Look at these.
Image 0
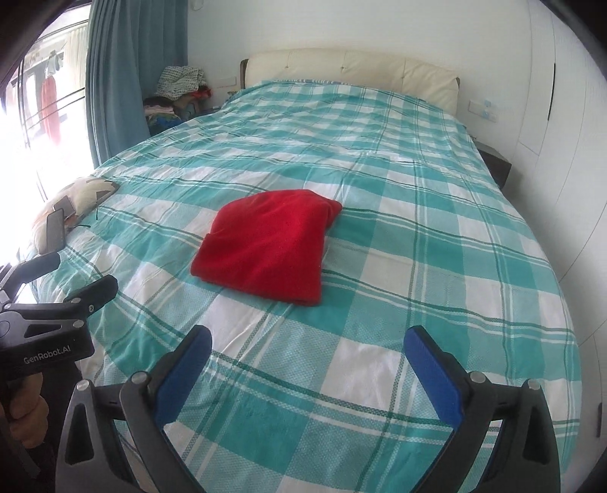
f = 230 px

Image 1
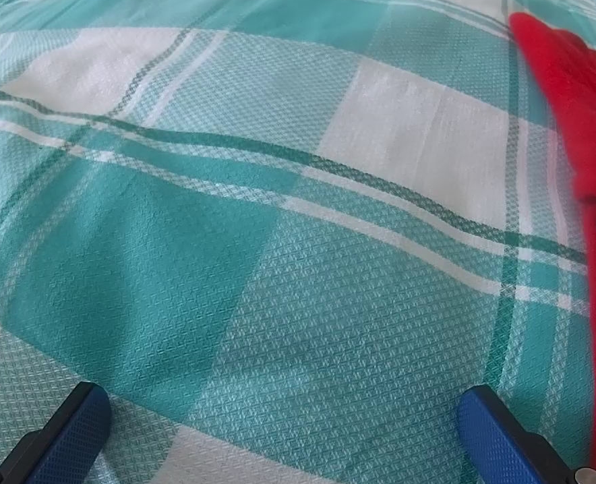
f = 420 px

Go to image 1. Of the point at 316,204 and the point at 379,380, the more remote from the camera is the point at 316,204.
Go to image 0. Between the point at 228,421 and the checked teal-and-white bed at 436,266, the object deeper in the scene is the checked teal-and-white bed at 436,266.
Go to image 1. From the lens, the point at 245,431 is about 8.5 cm away.
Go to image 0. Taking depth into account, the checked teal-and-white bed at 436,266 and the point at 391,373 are 20.8 cm apart.
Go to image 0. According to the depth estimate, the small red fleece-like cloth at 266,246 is 32.4 cm from the camera.
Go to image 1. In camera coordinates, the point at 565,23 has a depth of 26.6 cm.
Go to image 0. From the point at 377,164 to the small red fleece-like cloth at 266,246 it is 48.2 cm.
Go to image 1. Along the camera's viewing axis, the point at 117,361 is 9.4 cm out.
